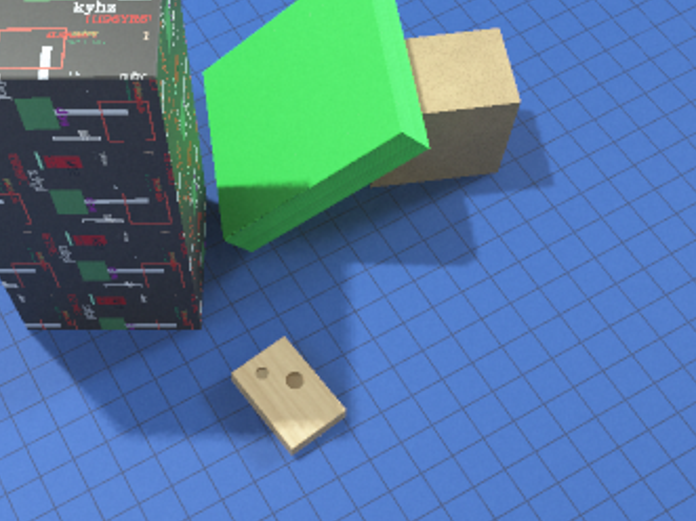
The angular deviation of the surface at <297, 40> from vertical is 48°.
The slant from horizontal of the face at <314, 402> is 0°.
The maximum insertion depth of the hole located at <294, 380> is 0.6 cm.
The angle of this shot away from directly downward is 29°.
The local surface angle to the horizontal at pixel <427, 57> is 0°.
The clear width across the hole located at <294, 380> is 1.2 cm.
